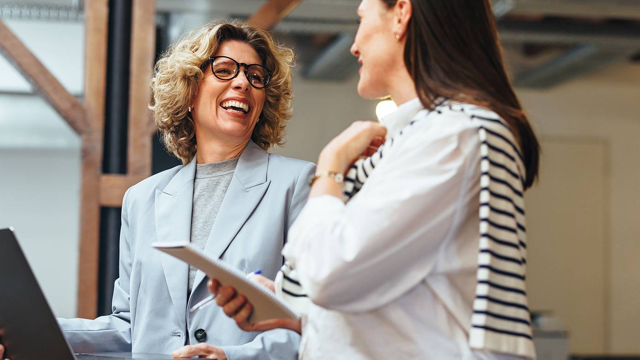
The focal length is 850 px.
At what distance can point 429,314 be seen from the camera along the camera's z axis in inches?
45.0

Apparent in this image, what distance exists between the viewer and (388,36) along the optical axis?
1265mm

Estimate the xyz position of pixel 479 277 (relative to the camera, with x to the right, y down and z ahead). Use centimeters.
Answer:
(21, 13, 111)

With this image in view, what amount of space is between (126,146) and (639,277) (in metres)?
5.26

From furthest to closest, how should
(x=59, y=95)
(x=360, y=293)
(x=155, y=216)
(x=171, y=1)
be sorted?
1. (x=171, y=1)
2. (x=59, y=95)
3. (x=155, y=216)
4. (x=360, y=293)

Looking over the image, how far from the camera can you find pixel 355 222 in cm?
109

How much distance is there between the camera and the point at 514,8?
186 inches

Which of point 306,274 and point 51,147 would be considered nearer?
point 306,274

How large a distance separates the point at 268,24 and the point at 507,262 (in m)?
2.82

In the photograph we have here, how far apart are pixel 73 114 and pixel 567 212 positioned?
502 centimetres

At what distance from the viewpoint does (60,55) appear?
19.1 ft

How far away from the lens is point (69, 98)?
3.44 metres

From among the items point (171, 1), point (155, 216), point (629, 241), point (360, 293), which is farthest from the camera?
point (629, 241)

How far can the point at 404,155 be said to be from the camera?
1118 mm

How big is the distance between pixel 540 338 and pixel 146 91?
126 inches

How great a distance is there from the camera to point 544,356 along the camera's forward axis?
5489 mm

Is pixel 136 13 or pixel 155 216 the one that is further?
pixel 136 13

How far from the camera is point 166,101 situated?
2016 millimetres

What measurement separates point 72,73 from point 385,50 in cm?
491

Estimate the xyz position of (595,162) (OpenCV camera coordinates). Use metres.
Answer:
(2.35, -0.15, 7.44)

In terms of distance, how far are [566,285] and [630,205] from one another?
0.88 m

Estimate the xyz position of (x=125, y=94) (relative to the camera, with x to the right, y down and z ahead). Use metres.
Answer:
(-0.84, -0.37, 3.67)

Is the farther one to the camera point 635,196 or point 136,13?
point 635,196
